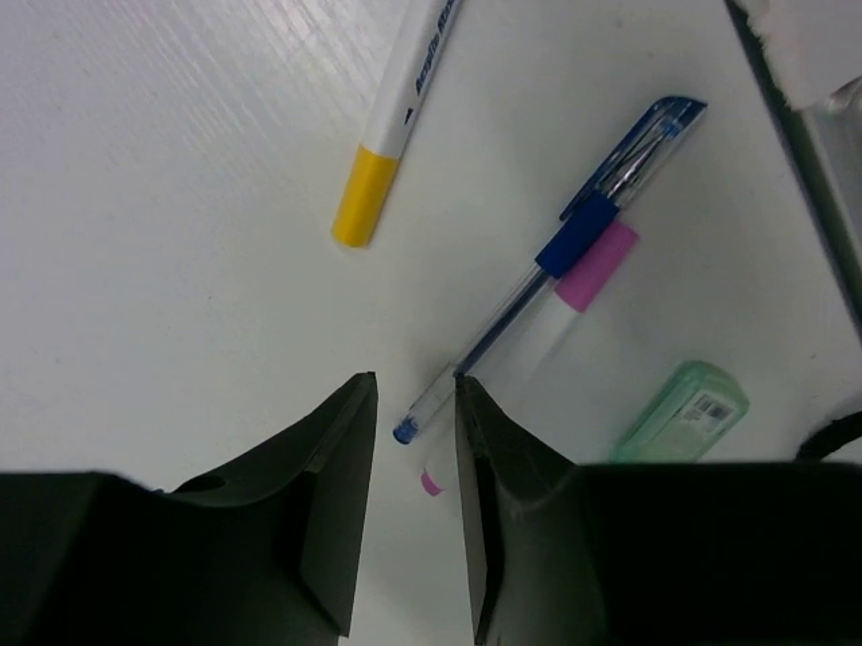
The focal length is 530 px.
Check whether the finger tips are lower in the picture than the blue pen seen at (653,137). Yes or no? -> yes
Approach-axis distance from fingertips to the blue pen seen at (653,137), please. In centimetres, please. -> 6.2 centimetres
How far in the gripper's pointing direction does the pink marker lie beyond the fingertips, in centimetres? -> 3.9 centimetres
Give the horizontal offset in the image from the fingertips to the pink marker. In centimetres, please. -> right by 5.5 centimetres
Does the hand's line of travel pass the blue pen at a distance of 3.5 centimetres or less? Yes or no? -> no
